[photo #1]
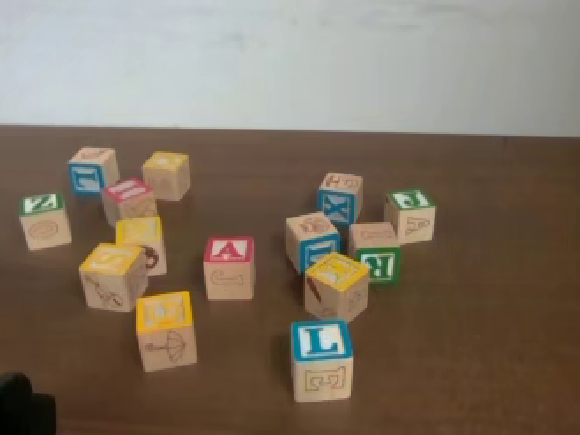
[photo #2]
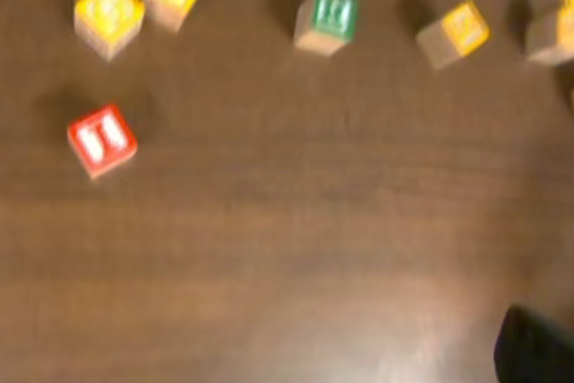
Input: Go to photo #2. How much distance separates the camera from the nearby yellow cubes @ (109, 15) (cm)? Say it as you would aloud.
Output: twenty-nine centimetres
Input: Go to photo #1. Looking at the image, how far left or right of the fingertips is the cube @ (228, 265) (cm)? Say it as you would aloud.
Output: six centimetres left
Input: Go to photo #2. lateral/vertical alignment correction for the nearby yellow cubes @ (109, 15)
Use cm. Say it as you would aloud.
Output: seven centimetres left and three centimetres up
